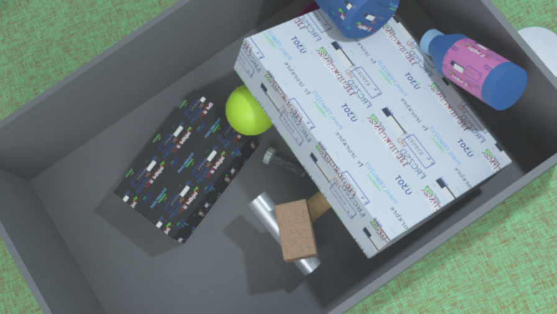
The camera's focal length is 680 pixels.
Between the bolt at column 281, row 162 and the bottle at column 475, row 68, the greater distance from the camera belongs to the bolt.
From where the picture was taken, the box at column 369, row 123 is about 764mm away.
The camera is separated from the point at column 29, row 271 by 755mm.
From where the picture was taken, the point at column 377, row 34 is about 829mm away.
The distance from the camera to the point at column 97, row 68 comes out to 811mm.
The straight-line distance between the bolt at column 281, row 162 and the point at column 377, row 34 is 207mm.
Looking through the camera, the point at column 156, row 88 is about 947mm away.
